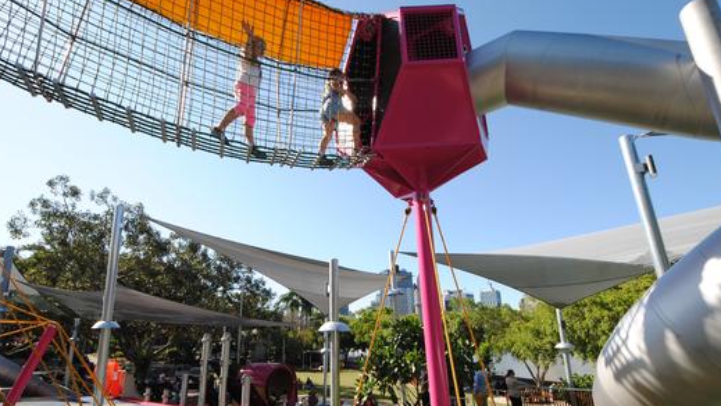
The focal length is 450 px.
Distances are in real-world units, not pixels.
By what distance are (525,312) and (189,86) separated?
38378 mm

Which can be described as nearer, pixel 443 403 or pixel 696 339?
pixel 696 339

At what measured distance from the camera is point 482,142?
15.0 feet

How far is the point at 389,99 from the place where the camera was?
4.45 metres

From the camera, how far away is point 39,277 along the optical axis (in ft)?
73.7

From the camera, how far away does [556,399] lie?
528 inches

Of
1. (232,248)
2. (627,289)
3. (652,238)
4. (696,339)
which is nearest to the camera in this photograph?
(696,339)

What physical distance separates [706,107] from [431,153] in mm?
2219

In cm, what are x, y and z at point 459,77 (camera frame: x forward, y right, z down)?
(428, 92, -117)

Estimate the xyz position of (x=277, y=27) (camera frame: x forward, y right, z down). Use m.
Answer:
(4.82, -0.89, -1.86)

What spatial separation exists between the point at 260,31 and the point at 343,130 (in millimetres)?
1349

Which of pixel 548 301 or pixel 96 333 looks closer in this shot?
pixel 548 301

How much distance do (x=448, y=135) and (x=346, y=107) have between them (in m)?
1.07

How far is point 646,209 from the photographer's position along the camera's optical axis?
782 centimetres

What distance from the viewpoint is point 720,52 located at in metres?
2.89

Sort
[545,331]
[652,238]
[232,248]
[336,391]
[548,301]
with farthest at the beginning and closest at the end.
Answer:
[545,331] → [548,301] → [232,248] → [652,238] → [336,391]

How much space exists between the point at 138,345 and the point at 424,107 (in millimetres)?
26417

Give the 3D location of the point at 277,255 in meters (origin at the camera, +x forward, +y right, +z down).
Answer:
(11.95, -2.25, 1.40)

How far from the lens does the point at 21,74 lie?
282 centimetres

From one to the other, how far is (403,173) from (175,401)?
11596 mm

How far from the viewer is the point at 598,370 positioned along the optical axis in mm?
2848

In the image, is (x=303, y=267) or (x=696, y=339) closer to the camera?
(x=696, y=339)

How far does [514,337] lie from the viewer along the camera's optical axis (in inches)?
1130
